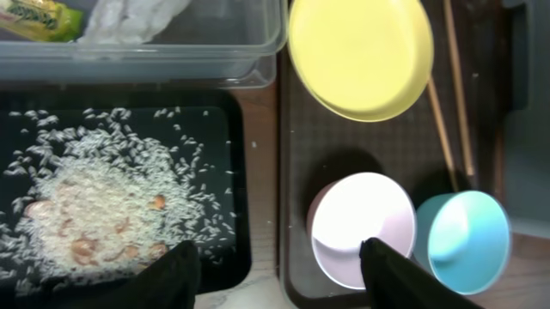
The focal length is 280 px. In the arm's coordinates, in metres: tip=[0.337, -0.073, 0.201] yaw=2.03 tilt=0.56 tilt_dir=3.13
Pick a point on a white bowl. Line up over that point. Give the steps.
White bowl: at (362, 209)
Spot straight below the gripper: (222, 193)
Offset right in the image ~ 0.162 m
Offset up in the image ~ -0.021 m
Image right, in the arm's axes = (cos(yaw), sin(yaw)) = (cos(2.03), sin(2.03)) = (-0.443, 0.896)
Image up, in the arm's axes = (-sin(yaw), cos(yaw)) = (-0.896, -0.443)
Move = offset right * image right + offset up * image up = 0.162 * (-0.443, 0.896) + (-0.021) * (-0.896, -0.443) = (-0.053, 0.154) m
Target = tip + move = (0.337, -0.073) + (-0.053, 0.154) = (0.284, 0.081) m
Length of the move = sqrt((-0.053)**2 + 0.154**2) = 0.163 m
Lined up before moving (within 0.02 m)? 0.163 >= 0.02, so no
